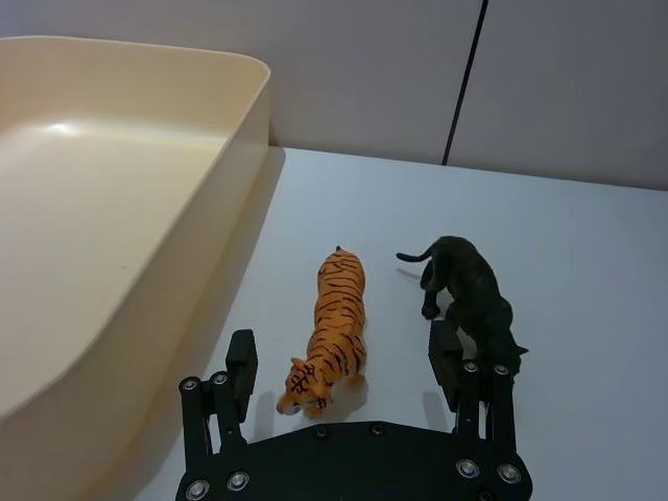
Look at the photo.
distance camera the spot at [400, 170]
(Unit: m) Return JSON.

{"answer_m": 0.380}

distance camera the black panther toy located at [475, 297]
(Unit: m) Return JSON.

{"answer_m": 0.200}

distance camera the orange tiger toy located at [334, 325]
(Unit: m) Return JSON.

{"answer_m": 0.196}

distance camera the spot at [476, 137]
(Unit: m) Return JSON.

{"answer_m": 0.376}

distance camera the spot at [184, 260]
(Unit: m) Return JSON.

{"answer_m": 0.200}

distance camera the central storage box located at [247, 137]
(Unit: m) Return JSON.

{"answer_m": 0.276}

